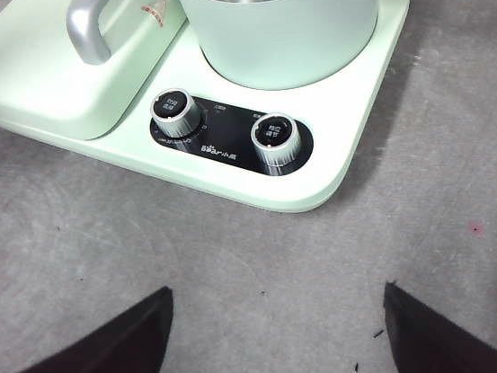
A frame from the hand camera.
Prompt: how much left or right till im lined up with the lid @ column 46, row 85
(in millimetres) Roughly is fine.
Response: Left by 182 millimeters

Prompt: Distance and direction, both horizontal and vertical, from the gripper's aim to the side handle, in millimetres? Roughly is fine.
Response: Left by 139 millimeters, up by 99 millimeters

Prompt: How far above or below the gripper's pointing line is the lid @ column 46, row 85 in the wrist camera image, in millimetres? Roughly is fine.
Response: Up by 41 millimeters

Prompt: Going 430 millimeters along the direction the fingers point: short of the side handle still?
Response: No

